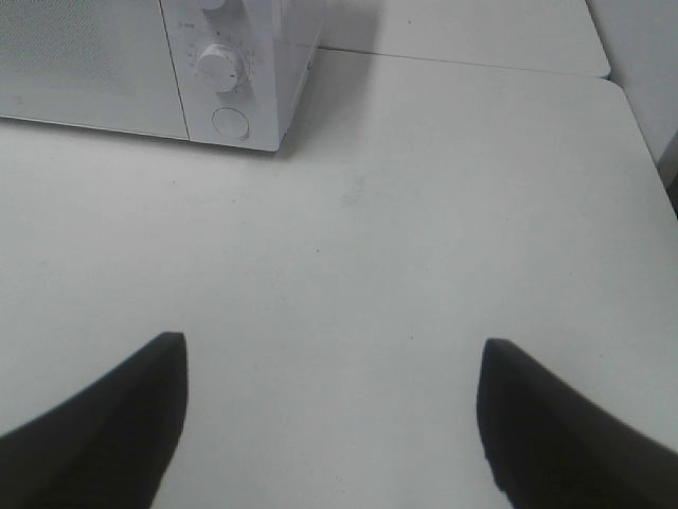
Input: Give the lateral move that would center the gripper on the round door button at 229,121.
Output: left: 9.7cm
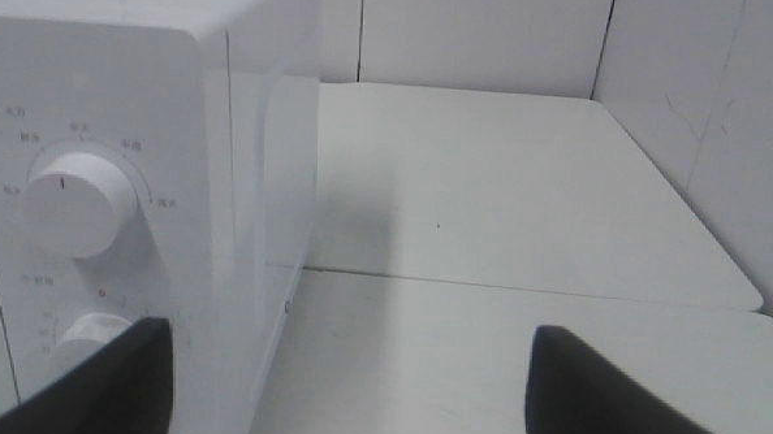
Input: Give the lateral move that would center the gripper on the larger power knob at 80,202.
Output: left: 9.8cm
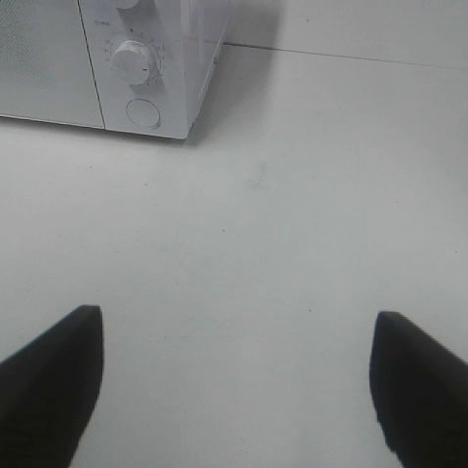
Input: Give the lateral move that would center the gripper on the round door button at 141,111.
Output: left: 9.7cm
